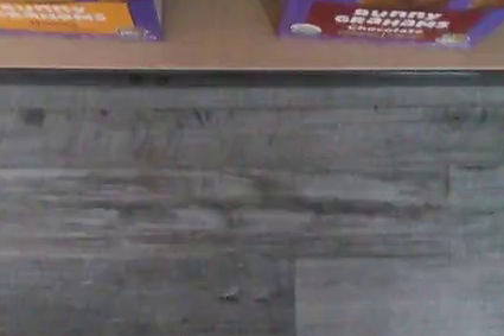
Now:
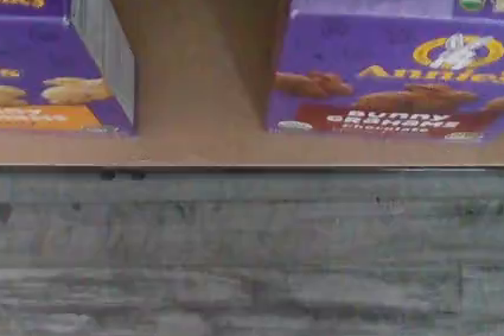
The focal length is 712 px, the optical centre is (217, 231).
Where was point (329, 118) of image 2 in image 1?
[337, 18]
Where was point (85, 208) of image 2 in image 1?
[113, 114]
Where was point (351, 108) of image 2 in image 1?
[357, 6]
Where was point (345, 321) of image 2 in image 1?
[345, 214]
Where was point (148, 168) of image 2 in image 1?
[173, 70]
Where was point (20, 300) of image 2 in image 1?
[55, 197]
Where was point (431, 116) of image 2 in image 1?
[425, 15]
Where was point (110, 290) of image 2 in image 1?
[136, 187]
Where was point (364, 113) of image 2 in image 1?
[368, 11]
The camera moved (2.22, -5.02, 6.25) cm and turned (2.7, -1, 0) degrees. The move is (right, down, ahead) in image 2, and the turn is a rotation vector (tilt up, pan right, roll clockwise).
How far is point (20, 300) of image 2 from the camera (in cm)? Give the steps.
In image 1: (55, 197)
Lens distortion: small
With the camera's turn undone = (55, 197) rotated by (-2.7, 1, 0) degrees = (68, 231)
Parallax in y = 231 - 300 = -69 px
Pixels from centre = 231 - 231 = 0 px
Depth = (focal length × move down - pixels from centre × move ahead) / parallax = (712 × (-5.02) - 0 × 6.25) / (-69) = (-3574.24 - 0) / (-69) = -3574.24 / (-69) = 51.8 cm
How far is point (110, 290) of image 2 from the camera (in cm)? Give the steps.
In image 1: (136, 187)
Lens distortion: small
With the camera's turn undone = (136, 187) rotated by (-2.7, 1, 0) degrees = (149, 221)
Parallax in y = 221 - 290 = -69 px
Pixels from centre = 221 - 231 = -10 px
Depth = (focal length × move down - pixels from centre × move ahead) / parallax = (712 × (-5.02) - (-10) × 6.25) / (-69) = (-3574.24 - (-62.5)) / (-69) = -3511.74 / (-69) = 50.9 cm
